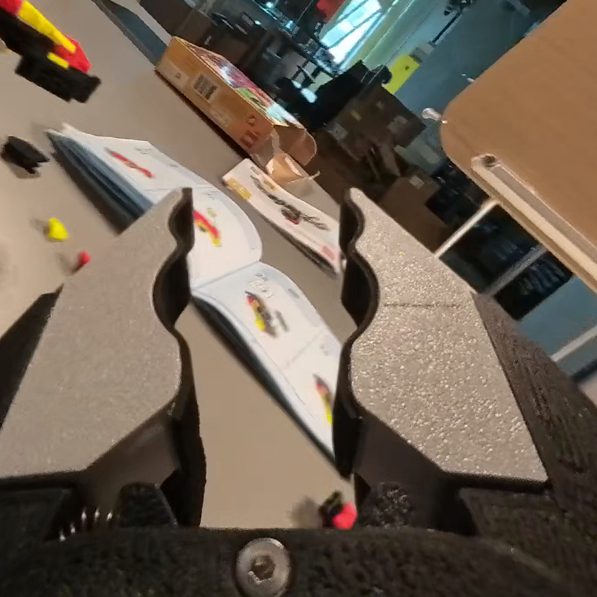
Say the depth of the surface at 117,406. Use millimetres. 73
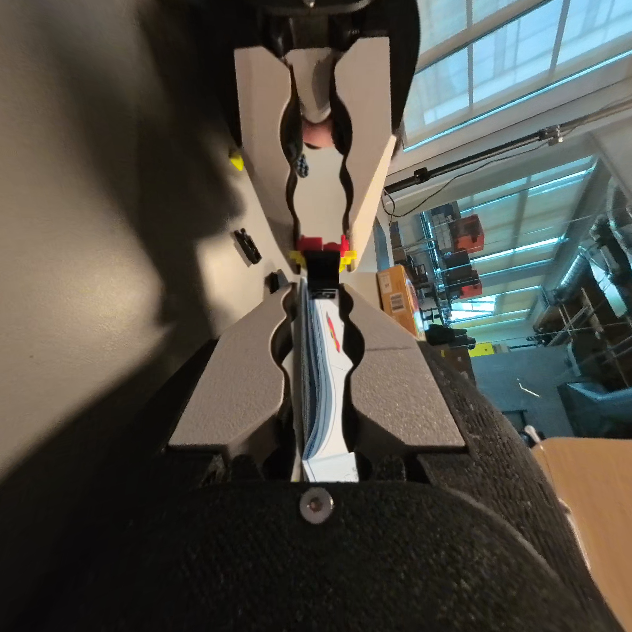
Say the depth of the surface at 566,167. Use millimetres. 3447
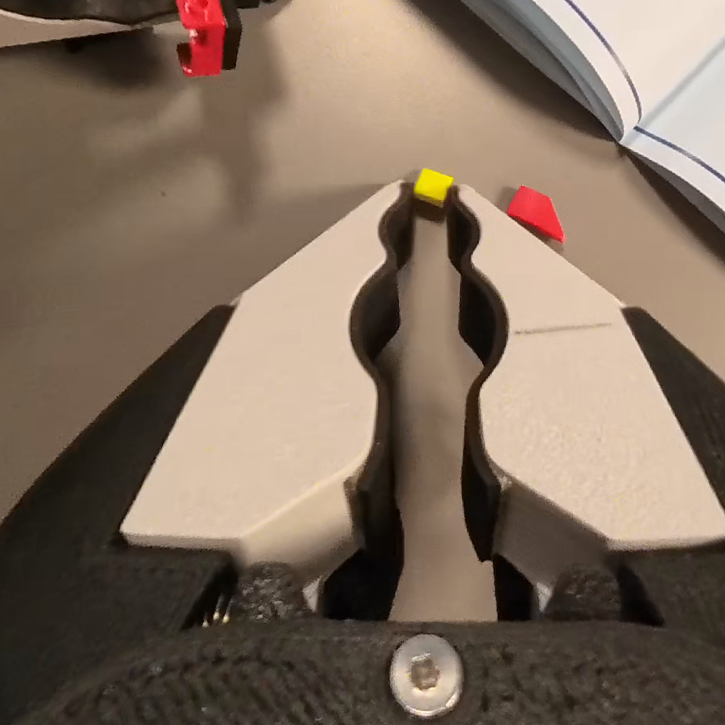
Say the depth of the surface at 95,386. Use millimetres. 154
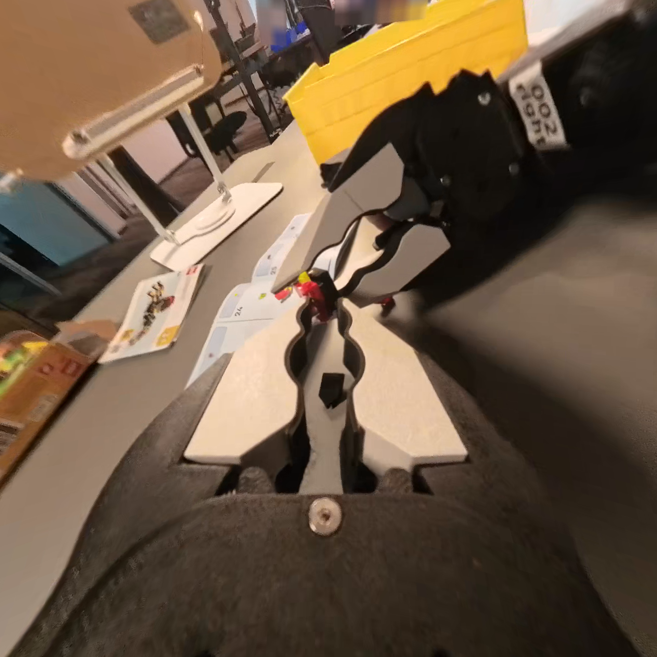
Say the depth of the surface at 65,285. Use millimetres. 3106
